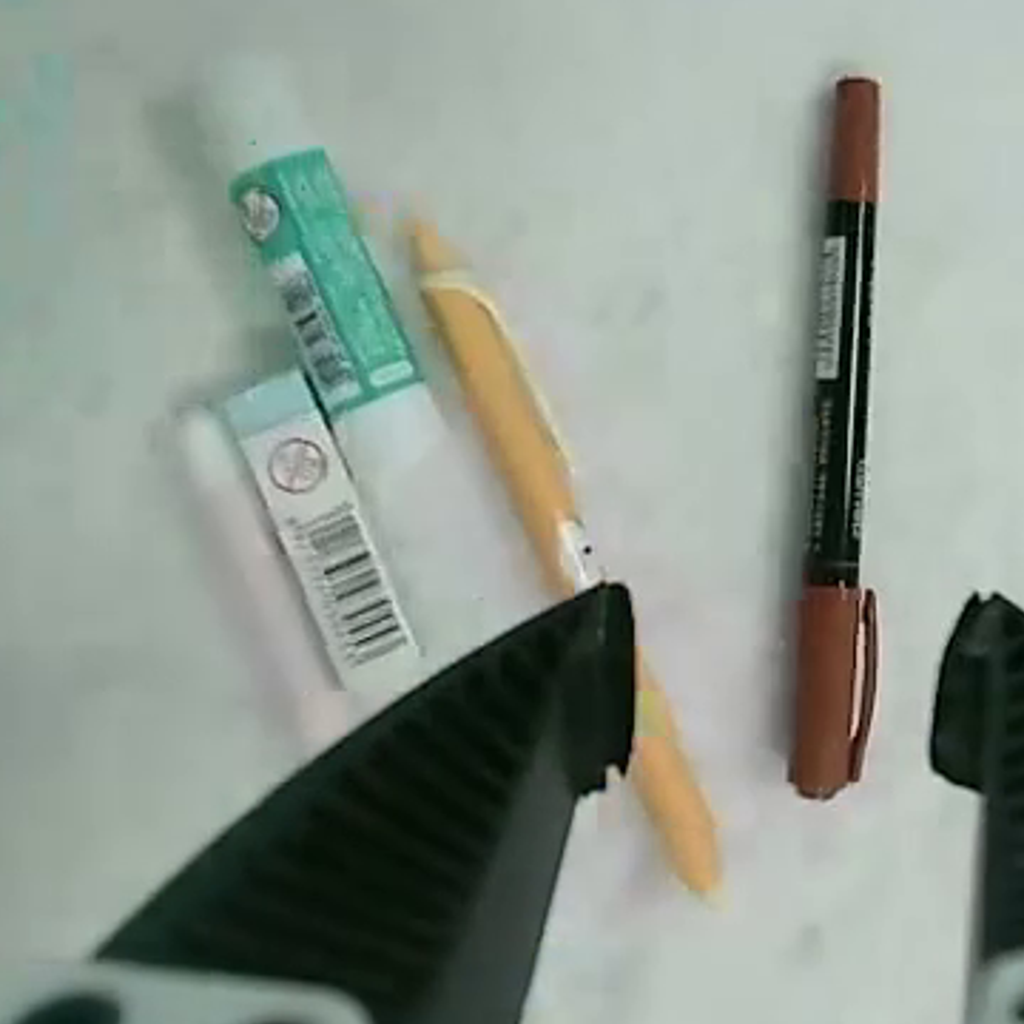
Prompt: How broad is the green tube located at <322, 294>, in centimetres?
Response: About 1.9 cm.

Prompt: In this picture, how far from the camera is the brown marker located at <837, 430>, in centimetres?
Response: About 26.6 cm.

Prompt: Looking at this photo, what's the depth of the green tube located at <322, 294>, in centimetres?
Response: About 25.1 cm.

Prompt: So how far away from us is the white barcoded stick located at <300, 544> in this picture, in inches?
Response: About 10.1 in.

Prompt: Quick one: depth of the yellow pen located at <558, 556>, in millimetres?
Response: About 259 mm.

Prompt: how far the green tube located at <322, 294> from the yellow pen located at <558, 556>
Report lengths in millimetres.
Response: About 70 mm.

